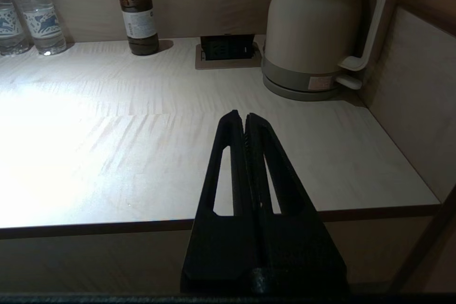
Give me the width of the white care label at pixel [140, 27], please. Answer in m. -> 0.059 meters
